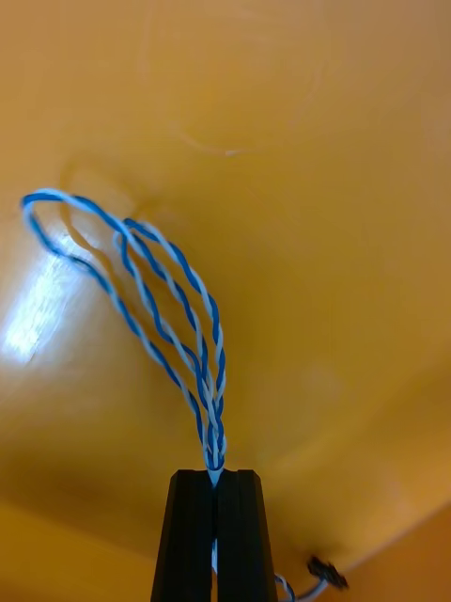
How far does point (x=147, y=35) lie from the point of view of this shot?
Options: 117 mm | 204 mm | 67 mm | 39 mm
67 mm
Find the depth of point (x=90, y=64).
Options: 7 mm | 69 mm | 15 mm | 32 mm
69 mm
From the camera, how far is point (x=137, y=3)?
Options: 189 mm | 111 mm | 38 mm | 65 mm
65 mm
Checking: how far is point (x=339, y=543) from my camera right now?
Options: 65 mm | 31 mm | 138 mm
138 mm
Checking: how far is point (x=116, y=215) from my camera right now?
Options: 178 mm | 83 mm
83 mm
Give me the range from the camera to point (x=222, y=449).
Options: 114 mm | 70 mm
114 mm
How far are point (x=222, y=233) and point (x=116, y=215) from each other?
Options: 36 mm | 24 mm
24 mm
